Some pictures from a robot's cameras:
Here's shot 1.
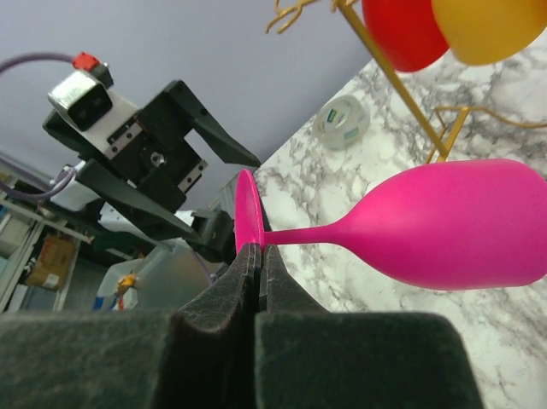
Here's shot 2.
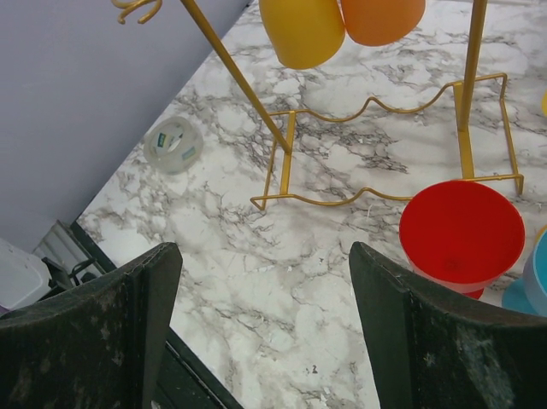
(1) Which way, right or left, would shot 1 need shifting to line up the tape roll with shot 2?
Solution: Left.
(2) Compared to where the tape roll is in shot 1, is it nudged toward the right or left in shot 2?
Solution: Left.
